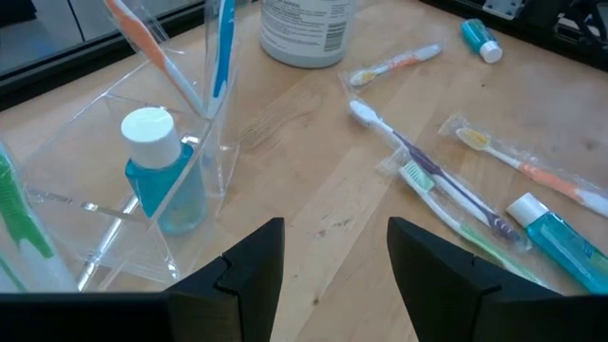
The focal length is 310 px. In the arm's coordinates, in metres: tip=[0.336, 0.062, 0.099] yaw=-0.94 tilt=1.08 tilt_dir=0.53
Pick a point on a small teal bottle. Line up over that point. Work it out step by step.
Small teal bottle: at (549, 231)
Spot straight below the gripper: (294, 316)
Offset right in the image ≈ 0.191 m
Offset up in the image ≈ 0.063 m
Image right, in the arm's axes = (cos(yaw), sin(yaw)) = (cos(-0.94), sin(-0.94)) = (0.590, -0.808)
Image up, in the arm's axes = (-sin(yaw), cos(yaw)) = (0.808, 0.590)
Move = offset right * image right + offset up * image up = 0.191 * (0.590, -0.808) + 0.063 * (0.808, 0.590) = (0.164, -0.117) m
New position = tip + move = (0.336, 0.062) + (0.164, -0.117) = (0.500, -0.055) m
Length of the move = sqrt(0.164^2 + (-0.117)^2) = 0.201 m
Lined up before the move (within 0.02 m)? 0.201 >= 0.02, so no
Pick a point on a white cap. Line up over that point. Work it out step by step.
White cap: at (148, 124)
Spot straight below the gripper: (294, 316)
Offset right in the image ≈ -0.083 m
Offset up in the image ≈ 0.056 m
Image right, in the arm's axes = (cos(yaw), sin(yaw)) = (cos(-0.94), sin(-0.94)) = (0.590, -0.808)
Image up, in the arm's axes = (-sin(yaw), cos(yaw)) = (0.808, 0.590)
Move = offset right * image right + offset up * image up = -0.083 * (0.590, -0.808) + 0.056 * (0.808, 0.590) = (-0.004, 0.100) m
New position = tip + move = (0.336, 0.062) + (-0.004, 0.100) = (0.332, 0.162) m
Length of the move = sqrt((-0.004)^2 + 0.100^2) = 0.100 m
Lined up before the move (within 0.02 m)? 0.100 >= 0.02, so no
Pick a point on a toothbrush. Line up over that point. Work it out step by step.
Toothbrush: at (131, 25)
Spot straight below the gripper: (294, 316)
Offset right in the image ≈ -0.109 m
Offset up in the image ≈ 0.117 m
Image right, in the arm's axes = (cos(yaw), sin(yaw)) = (cos(-0.94), sin(-0.94)) = (0.590, -0.808)
Image up, in the arm's axes = (-sin(yaw), cos(yaw)) = (0.808, 0.590)
Move = offset right * image right + offset up * image up = -0.109 * (0.590, -0.808) + 0.117 * (0.808, 0.590) = (0.030, 0.157) m
New position = tip + move = (0.336, 0.062) + (0.030, 0.157) = (0.366, 0.219) m
Length of the move = sqrt(0.030^2 + 0.157^2) = 0.160 m
Lined up before the move (within 0.02 m)? 0.160 >= 0.02, so no
